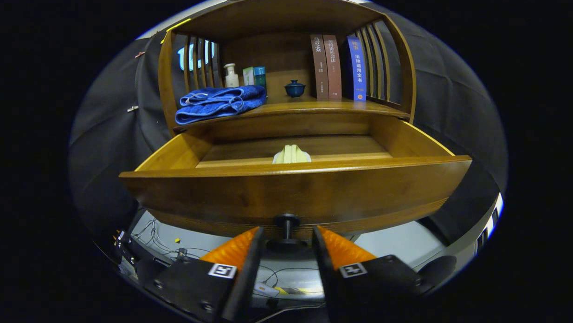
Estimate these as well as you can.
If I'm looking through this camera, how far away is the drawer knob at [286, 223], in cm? 13.8cm
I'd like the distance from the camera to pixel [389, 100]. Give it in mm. 303mm
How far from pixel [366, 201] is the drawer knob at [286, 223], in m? 0.085m
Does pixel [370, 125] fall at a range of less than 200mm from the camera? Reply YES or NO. NO
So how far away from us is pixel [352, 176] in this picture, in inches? 4.6in
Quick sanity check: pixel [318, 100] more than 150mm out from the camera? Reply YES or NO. YES
